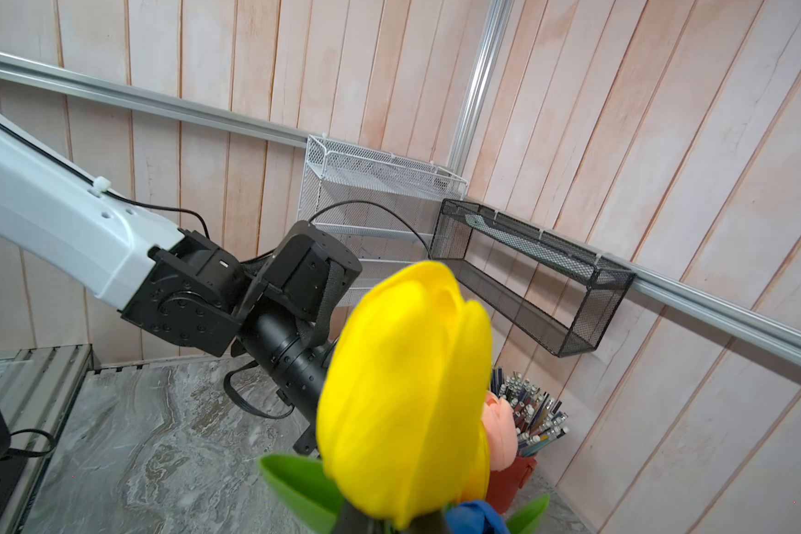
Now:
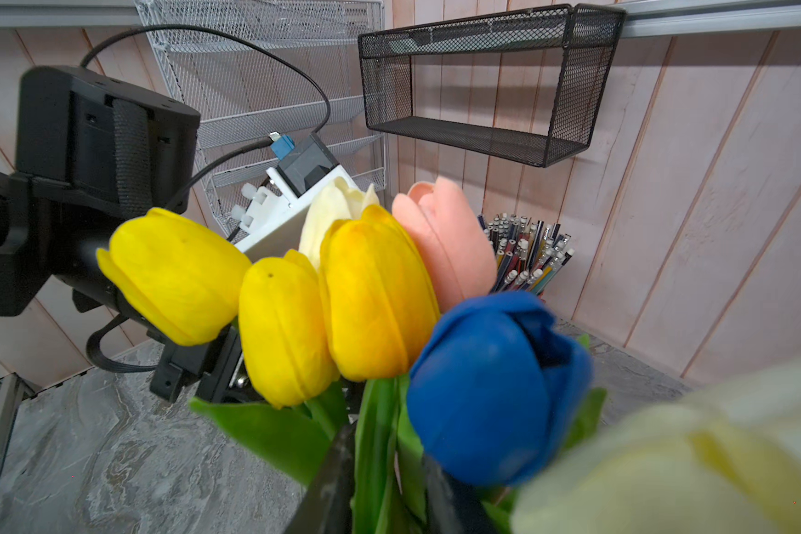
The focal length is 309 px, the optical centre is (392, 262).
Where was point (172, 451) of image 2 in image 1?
[200, 468]
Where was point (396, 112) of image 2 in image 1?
[450, 250]
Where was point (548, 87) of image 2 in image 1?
[574, 288]
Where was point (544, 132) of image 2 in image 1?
[566, 323]
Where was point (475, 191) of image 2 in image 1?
[498, 336]
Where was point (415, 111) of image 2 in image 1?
[466, 255]
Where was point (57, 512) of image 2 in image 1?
[102, 485]
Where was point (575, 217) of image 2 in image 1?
[576, 396]
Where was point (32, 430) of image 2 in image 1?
[96, 403]
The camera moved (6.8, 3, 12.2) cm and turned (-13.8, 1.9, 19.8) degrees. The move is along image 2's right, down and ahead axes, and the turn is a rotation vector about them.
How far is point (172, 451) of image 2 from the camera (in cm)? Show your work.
In image 1: (200, 468)
Lens distortion: small, but non-square pixels can throw off triangulation
Estimated depth ~ 37.3 cm
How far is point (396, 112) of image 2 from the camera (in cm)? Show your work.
In image 1: (450, 250)
Lens distortion: small, but non-square pixels can throw off triangulation
Estimated depth ~ 60.3 cm
